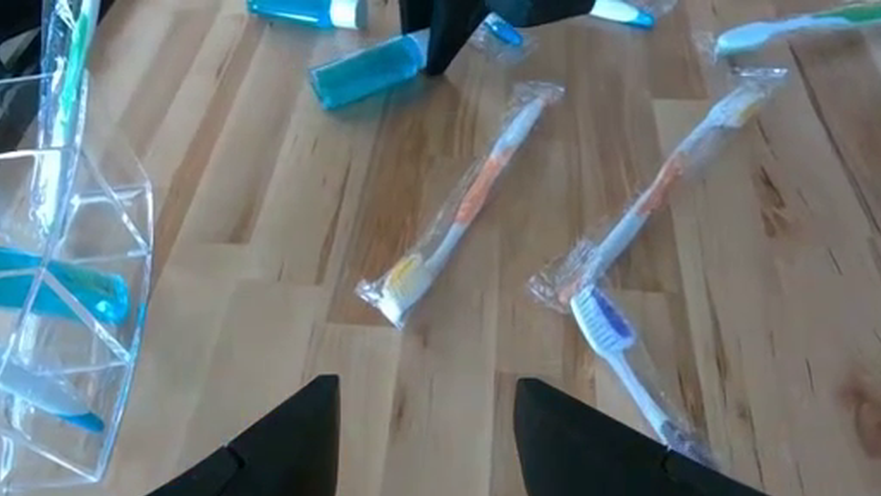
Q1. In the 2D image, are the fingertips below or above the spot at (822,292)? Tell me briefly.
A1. In the 2D image, the fingertips are below the spot at (822,292).

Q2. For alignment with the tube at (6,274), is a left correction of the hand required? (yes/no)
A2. Yes.

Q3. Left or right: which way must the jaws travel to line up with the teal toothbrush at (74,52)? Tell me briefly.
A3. Left, I think.

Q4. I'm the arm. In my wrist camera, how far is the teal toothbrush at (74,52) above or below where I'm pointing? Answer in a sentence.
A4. That's 82 mm up, gripper frame.

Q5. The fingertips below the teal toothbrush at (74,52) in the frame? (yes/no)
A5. Yes.

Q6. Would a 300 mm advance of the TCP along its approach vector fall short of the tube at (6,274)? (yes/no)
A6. No.

